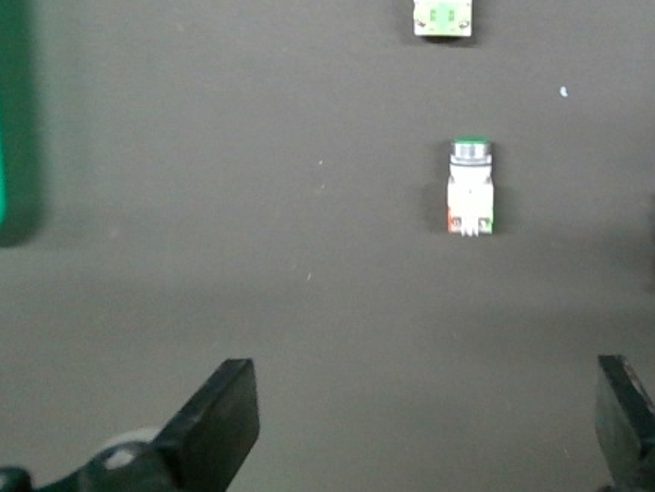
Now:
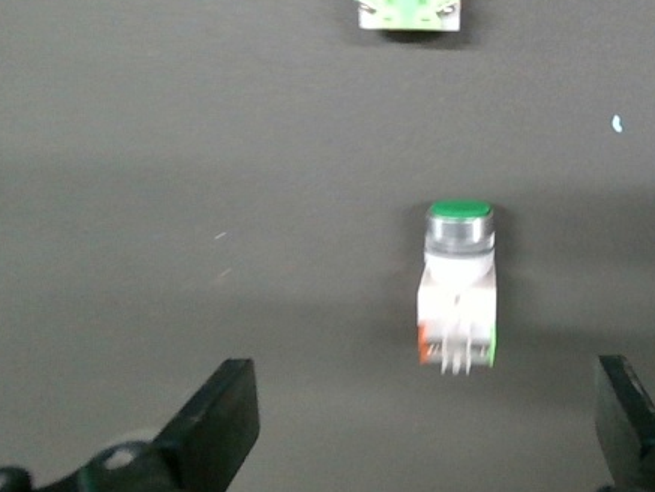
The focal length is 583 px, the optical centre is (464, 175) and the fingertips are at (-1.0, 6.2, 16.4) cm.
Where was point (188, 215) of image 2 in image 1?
[300, 150]
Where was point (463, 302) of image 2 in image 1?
[473, 193]
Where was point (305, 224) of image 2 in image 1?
[374, 154]
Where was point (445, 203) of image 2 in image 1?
[462, 137]
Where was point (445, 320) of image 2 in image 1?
[463, 203]
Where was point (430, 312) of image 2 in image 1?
[454, 199]
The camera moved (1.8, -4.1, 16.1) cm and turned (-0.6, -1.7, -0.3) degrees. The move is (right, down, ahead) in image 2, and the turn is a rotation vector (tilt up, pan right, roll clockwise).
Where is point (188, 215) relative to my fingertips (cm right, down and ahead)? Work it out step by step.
Same point in image 1: (300, 150)
Lens distortion: small
Corrected for the turn = (300, 150) rotated by (0.6, 1.7, 0.3) degrees = (319, 143)
Parallax in x = 319 - 188 = 131 px
Pixels from centre = 319 - 464 = -145 px
Depth = (focal length * move right - pixels from centre * move ahead) / parallax = (583 * 1.8 - (-145) * 16.1) / 131 = (1049.4 - (-2334.5)) / 131 = 3383.9 / 131 = 25.8 cm
Right of the camera = (x - centre x) * depth / focal length = (188 - 464) * 25.8 / 583 = -12.2 cm
Down from the camera = (y - centre y) * depth / focal length = (215 - 175) * 25.8 / 583 = 1.8 cm
From the fingertips = (right, down, depth) - fingertips = (-12.2, 1.8, 25.8) - (-1.0, 6.2, 16.4) = (-11.2, -4.4, 9.4) cm
Would closing now pinch that exact spot? no
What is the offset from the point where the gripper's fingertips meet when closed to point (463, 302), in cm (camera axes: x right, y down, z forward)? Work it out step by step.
Same point in image 1: (473, 193)
Lens distortion: small
Corrected for the turn = (473, 193) rotated by (0.6, 1.7, 0.3) degrees = (490, 187)
Parallax in y = 187 - 302 = -115 px
Pixels from centre = 187 - 175 = 12 px
Depth = (focal length * move down - pixels from centre * move ahead) / parallax = (583 * (-4.1) - 12 * 16.1) / (-115) = (-2390.3 - 193.2) / (-115) = -2583.5 / (-115) = 22.5 cm
Right of the camera = (x - centre x) * depth / focal length = (463 - 464) * 22.5 / 583 = 0.0 cm
Down from the camera = (y - centre y) * depth / focal length = (302 - 175) * 22.5 / 583 = 4.9 cm
From the fingertips = (right, down, depth) - fingertips = (0.0, 4.9, 22.5) - (-1.0, 6.2, 16.4) = (1.0, -1.3, 6.1) cm
Would closing now pinch that exact spot? no
